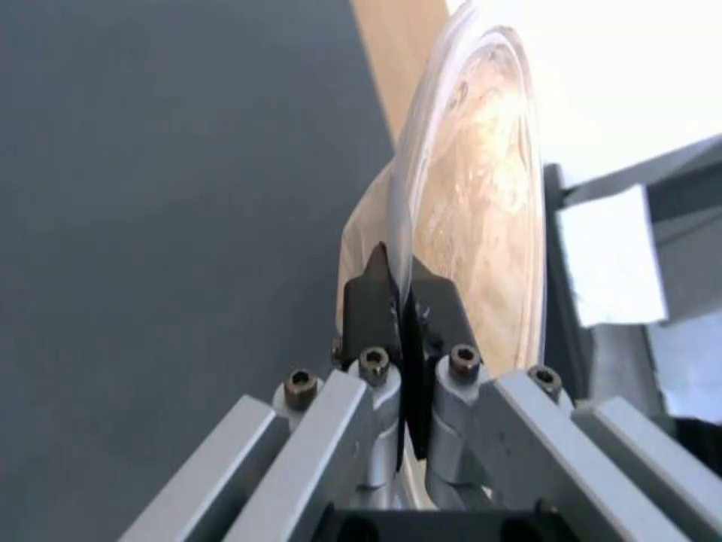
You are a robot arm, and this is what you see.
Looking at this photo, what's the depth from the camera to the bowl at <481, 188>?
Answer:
Around 19.6 centimeters.
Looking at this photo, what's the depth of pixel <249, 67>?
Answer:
Around 23.0 centimeters.
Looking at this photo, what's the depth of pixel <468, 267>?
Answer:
Around 19.7 centimeters.
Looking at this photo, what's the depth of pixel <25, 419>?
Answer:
Around 13.2 centimeters.
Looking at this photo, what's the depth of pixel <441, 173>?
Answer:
Around 18.5 centimeters.
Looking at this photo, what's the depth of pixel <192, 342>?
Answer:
Around 18.0 centimeters.
